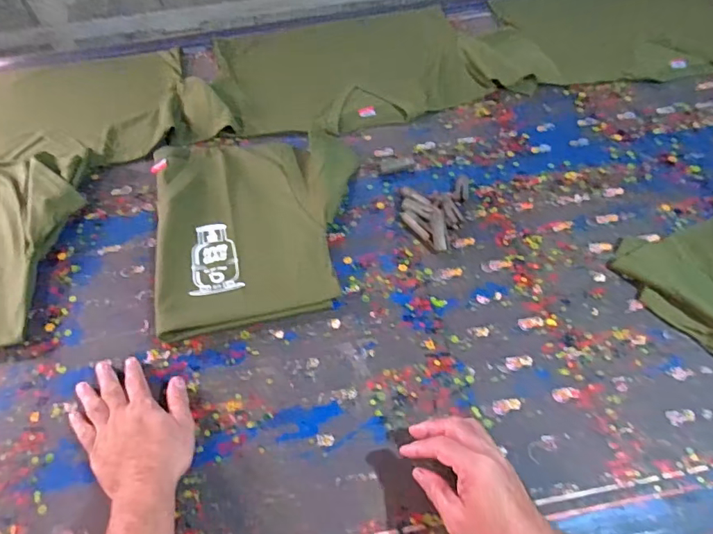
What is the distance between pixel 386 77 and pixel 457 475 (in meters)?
0.78

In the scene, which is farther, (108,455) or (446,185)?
(446,185)

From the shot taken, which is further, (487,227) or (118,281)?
(487,227)

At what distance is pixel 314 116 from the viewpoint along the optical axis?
0.92 metres

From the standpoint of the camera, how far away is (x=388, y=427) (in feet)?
1.92

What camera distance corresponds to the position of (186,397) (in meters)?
0.58

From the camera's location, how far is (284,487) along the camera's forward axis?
0.54 m

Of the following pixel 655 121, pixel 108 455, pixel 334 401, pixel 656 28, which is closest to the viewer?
pixel 108 455

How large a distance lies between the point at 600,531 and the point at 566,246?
381 millimetres

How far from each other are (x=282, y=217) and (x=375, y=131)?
277 millimetres

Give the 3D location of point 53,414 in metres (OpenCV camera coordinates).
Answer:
(-0.375, 0.183, 0.577)

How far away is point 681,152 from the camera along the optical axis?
2.882ft

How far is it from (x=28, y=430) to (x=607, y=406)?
27.29 inches

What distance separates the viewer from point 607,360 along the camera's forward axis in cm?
64.6

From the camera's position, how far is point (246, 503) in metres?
0.53

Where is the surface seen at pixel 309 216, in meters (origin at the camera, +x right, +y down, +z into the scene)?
(-0.074, -0.076, 0.745)

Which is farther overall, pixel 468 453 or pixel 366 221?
pixel 366 221

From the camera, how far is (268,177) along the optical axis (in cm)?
80.5

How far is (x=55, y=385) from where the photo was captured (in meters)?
0.60

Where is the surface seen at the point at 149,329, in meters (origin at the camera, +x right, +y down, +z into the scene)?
(-0.284, 0.085, 0.650)

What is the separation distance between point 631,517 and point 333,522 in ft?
1.03

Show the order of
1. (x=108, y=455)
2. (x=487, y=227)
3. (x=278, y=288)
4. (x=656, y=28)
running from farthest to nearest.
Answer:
(x=656, y=28), (x=487, y=227), (x=278, y=288), (x=108, y=455)

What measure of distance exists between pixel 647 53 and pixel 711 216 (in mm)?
392
